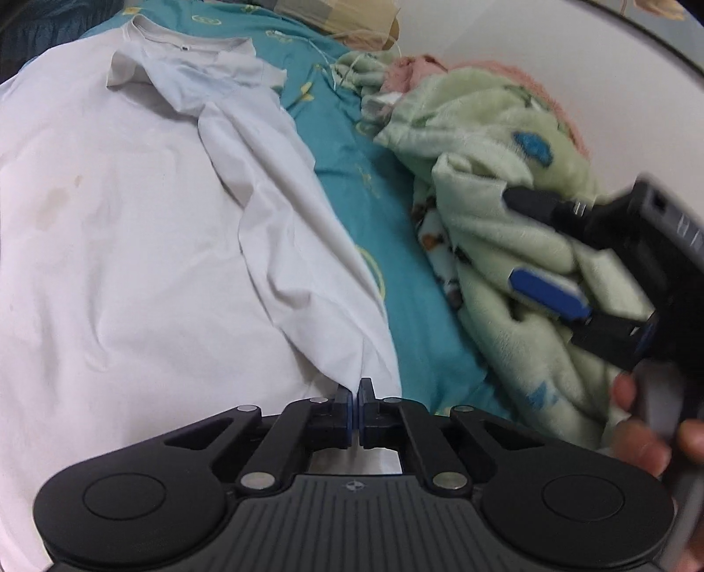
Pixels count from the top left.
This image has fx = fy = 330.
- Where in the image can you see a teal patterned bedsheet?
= [352, 176]
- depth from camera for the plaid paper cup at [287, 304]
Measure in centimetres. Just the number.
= No plaid paper cup visible.
